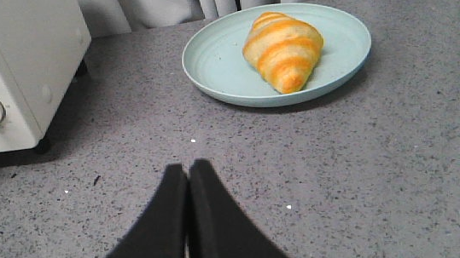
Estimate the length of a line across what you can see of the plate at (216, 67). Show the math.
Actual size ≈ 19.3 cm
Opposite edges: (184, 70), (370, 39)
Size in the image = √((370 - 184)² + (70 - 39)²) = 189 px
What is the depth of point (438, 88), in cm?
38.1
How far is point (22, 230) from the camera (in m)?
0.342
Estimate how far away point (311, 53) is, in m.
0.419
